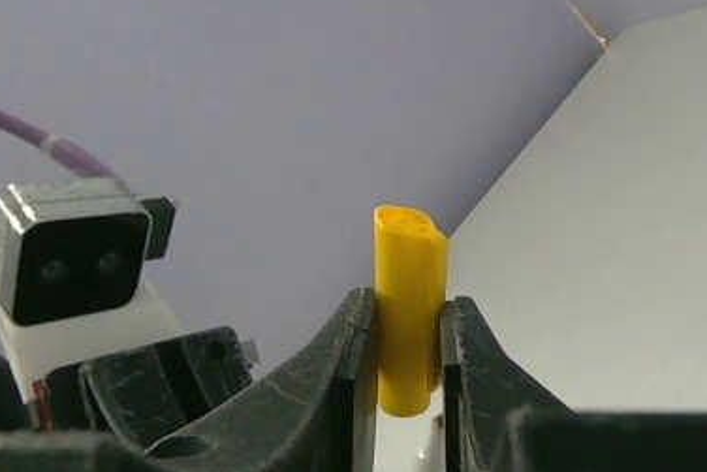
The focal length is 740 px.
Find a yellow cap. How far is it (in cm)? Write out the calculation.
Position in the image: (412, 247)
Endpoints: (410, 209), (410, 416)
Span in the image = 416 - 209 = 207 px
True span ~ 4.3 cm
Distance from the camera = focal length * true span / span in the image = 740 * 4.3 / 207 = 15.4 cm
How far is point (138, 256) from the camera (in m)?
0.26
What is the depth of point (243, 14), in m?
0.79
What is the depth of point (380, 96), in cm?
85.9
